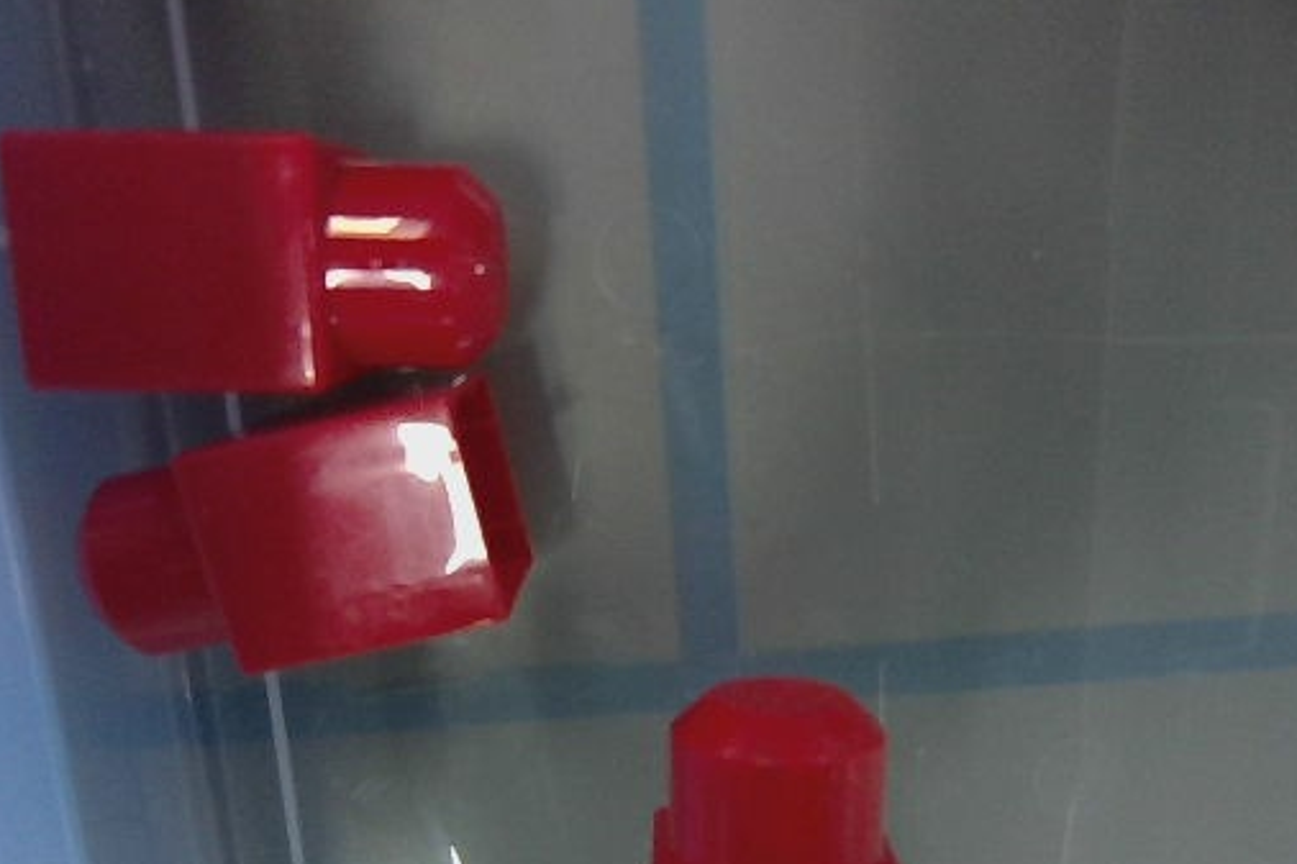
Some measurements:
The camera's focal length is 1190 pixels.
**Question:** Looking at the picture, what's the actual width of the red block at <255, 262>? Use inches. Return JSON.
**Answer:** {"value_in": 1.2}

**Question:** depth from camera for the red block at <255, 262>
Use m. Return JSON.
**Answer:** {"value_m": 0.145}

